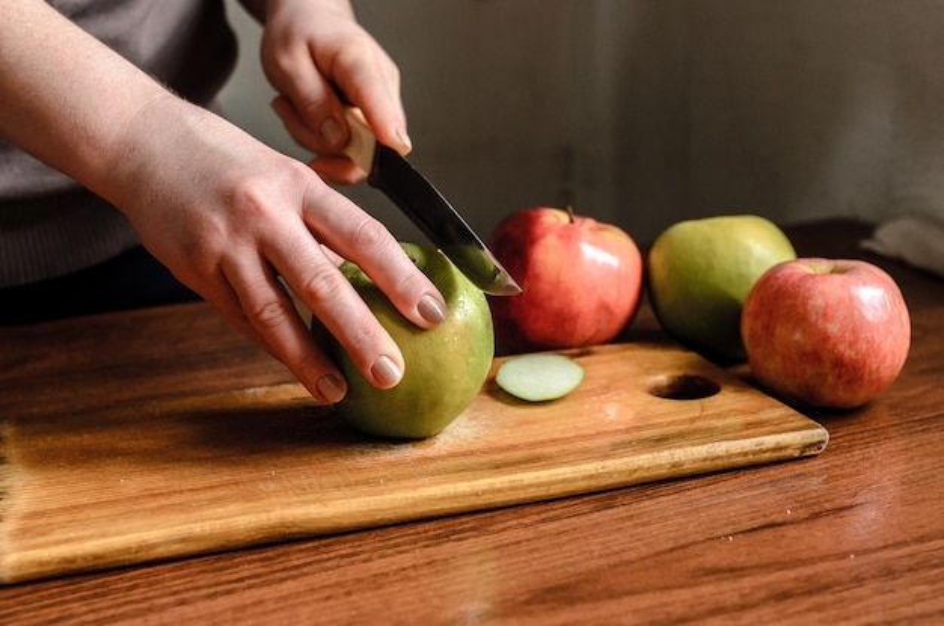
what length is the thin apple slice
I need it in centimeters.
Somewhere around 4.1 cm.

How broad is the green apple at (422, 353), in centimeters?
I'd say 7.7 cm.

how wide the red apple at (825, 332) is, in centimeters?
Probably around 7.7 cm.

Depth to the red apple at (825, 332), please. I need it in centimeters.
Roughly 70.7 cm.

